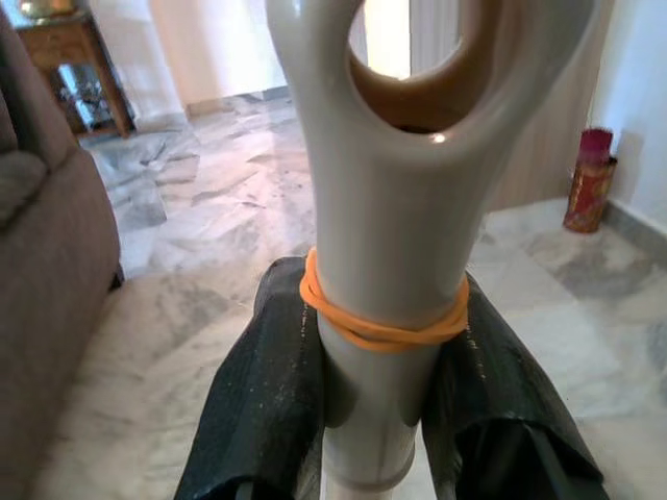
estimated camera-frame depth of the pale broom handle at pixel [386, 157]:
5.3 cm.
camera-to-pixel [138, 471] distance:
85.9 cm.
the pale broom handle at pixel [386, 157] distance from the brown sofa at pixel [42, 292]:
103.6 cm.
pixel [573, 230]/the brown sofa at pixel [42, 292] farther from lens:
Pixel [573, 230].
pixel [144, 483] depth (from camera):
83.9 cm.
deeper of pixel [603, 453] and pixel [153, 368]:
Pixel [153, 368].
